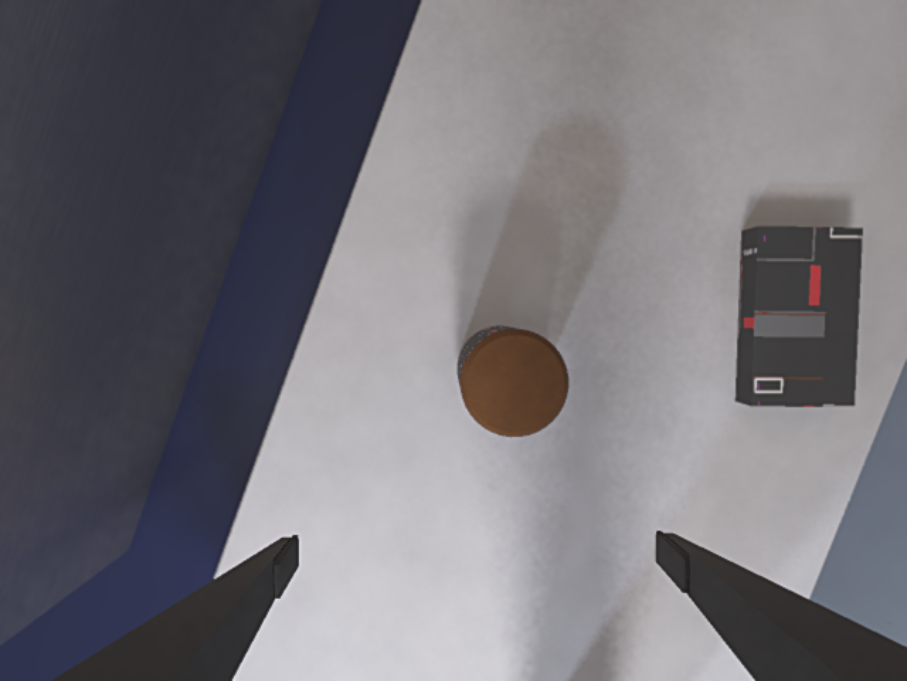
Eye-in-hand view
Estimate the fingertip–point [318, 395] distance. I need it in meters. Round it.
About 0.34 m.
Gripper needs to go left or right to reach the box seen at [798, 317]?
Right.
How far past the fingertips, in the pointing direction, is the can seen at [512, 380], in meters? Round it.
About 0.21 m.
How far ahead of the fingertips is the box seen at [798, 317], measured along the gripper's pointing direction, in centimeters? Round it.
About 29 cm.
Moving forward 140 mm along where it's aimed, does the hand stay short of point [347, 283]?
Yes.
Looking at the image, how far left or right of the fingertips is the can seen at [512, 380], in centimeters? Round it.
4 cm to the right.
